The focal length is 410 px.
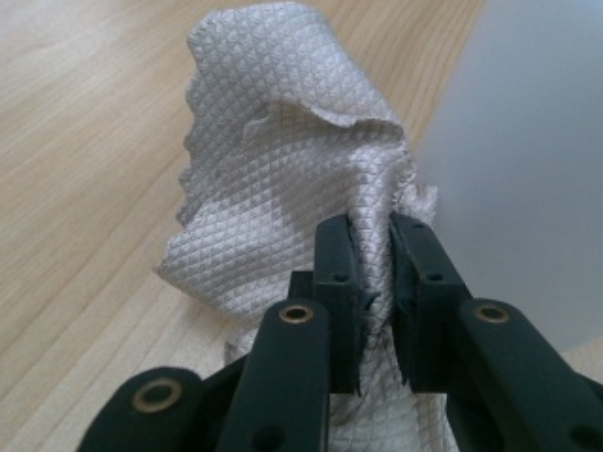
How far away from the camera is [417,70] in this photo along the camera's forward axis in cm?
22.1

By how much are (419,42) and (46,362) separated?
23.4 centimetres

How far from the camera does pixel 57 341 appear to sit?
14.2cm

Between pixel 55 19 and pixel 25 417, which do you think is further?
pixel 55 19

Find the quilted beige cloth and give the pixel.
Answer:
[287,177]

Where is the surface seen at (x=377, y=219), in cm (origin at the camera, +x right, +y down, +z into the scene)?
(1.7, -0.1, 9.1)

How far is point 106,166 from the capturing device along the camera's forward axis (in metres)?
0.177

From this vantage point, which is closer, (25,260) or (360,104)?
(360,104)

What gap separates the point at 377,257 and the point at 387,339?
18 millimetres

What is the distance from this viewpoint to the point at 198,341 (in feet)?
0.475

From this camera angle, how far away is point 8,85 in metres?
0.195

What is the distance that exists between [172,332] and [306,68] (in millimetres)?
102

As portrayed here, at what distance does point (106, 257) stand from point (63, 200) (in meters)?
0.032

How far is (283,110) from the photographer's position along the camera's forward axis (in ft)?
0.310

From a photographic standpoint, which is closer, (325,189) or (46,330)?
(325,189)

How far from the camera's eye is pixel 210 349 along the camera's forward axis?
14.4 cm

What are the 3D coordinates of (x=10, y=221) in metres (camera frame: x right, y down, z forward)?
(-0.111, -0.002, 0.162)

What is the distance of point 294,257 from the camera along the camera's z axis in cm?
10.6
